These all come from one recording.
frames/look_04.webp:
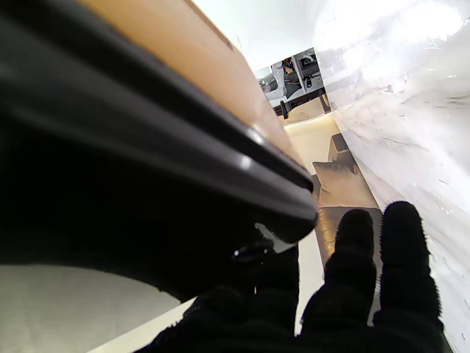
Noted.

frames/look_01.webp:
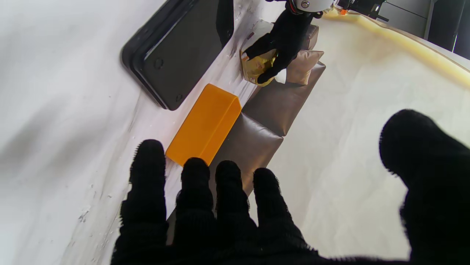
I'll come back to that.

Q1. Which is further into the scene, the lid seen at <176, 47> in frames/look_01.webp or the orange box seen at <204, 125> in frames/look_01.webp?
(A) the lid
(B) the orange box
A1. B

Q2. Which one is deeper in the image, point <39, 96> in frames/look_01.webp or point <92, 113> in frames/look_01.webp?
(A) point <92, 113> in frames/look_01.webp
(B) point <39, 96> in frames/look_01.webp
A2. A

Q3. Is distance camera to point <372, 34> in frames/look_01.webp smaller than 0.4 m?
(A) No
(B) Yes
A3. A

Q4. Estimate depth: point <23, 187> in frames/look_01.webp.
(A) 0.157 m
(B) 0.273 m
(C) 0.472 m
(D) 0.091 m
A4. A

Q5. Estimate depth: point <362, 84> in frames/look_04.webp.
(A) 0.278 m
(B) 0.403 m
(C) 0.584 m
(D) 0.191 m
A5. B

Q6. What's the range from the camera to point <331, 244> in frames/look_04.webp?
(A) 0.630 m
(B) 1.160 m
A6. A

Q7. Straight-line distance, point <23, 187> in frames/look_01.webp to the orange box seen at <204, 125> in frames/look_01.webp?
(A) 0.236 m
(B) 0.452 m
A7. A

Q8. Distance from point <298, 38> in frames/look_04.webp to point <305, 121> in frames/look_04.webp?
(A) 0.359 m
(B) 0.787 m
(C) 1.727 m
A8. A

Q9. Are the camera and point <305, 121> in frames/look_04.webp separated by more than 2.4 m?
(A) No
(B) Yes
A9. A

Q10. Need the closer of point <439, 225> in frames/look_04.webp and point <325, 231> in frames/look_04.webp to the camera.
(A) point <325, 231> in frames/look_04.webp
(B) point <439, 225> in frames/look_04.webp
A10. B

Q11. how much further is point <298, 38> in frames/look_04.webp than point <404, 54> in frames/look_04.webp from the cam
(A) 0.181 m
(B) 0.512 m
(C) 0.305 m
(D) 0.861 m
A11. D

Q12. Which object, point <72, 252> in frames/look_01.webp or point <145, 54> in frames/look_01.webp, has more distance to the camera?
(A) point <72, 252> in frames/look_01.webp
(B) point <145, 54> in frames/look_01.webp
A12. A

